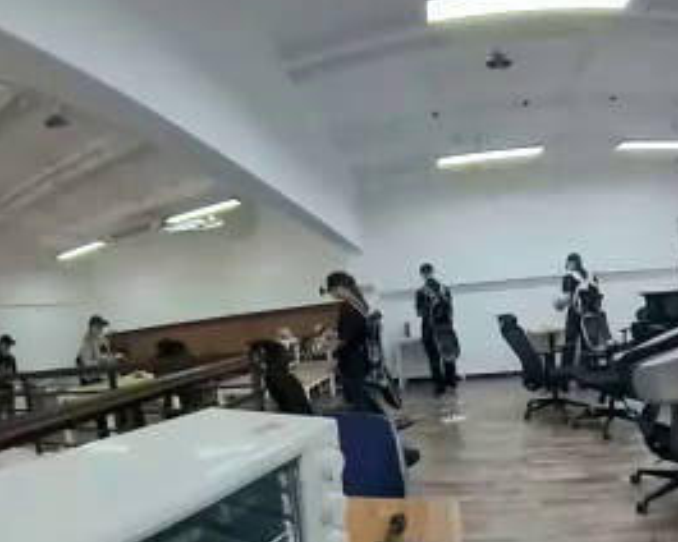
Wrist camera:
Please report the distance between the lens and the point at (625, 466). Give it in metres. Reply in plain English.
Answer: The point at (625, 466) is at a depth of 2.05 meters.
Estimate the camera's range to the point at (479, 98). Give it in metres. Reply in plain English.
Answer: From the lens, the point at (479, 98) is about 4.19 meters away.
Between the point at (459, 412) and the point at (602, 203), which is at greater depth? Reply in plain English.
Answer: Out of the point at (459, 412) and the point at (602, 203), the one further from the camera is the point at (602, 203).
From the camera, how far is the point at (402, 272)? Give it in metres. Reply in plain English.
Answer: The point at (402, 272) has a depth from the camera of 5.42 meters.
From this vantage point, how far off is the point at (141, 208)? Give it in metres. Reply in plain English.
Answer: The point at (141, 208) is at a depth of 5.28 meters.
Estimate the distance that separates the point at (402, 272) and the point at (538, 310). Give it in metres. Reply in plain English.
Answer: distance from the point at (402, 272) to the point at (538, 310) is roughly 1.95 meters
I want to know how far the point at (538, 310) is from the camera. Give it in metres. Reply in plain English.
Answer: The point at (538, 310) has a depth from the camera of 5.04 meters.
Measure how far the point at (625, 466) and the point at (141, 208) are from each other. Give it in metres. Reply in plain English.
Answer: The distance from the point at (625, 466) to the point at (141, 208) is 6.17 meters.
